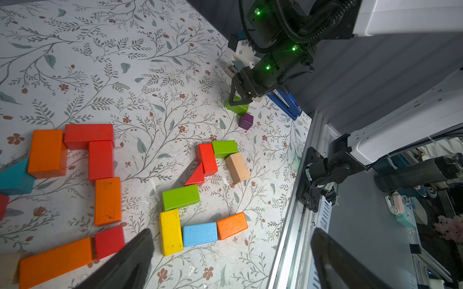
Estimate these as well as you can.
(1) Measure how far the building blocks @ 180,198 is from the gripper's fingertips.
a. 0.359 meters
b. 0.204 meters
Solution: b
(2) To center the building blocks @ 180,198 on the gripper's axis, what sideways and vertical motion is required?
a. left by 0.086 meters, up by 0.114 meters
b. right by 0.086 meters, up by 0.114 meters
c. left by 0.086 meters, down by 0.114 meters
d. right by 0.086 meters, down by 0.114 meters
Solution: c
